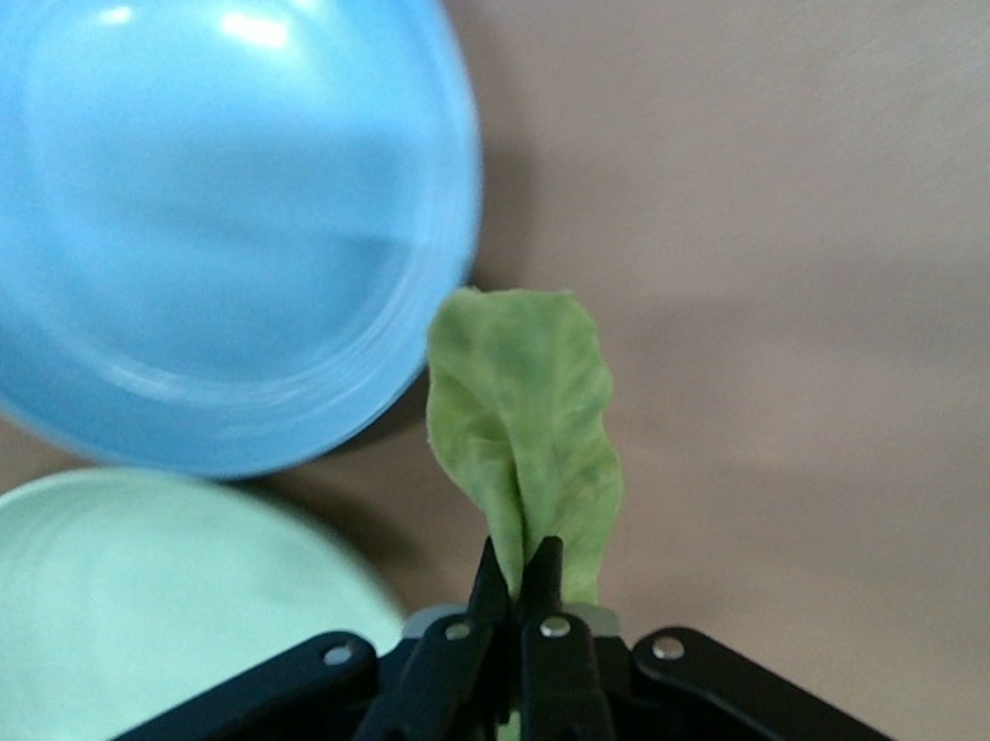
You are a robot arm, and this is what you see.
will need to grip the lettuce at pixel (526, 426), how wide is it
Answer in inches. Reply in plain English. Width-wise, the lettuce at pixel (526, 426) comes in at 1.5 inches.
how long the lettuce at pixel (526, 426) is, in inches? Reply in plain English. In the real world, the longest dimension of the lettuce at pixel (526, 426) is about 2.3 inches.
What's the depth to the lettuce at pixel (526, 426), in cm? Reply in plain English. Along the camera's viewing axis, the lettuce at pixel (526, 426) is 14.1 centimetres out.
